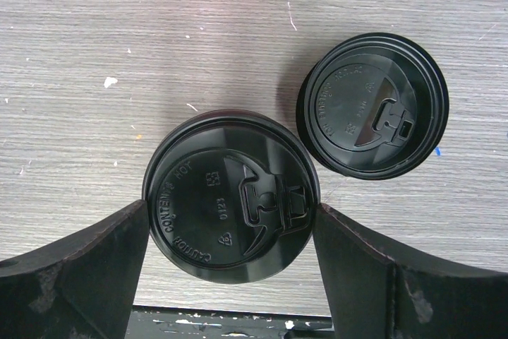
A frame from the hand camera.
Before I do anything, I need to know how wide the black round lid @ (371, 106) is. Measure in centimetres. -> 9.3
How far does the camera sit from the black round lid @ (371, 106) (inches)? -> 8.0
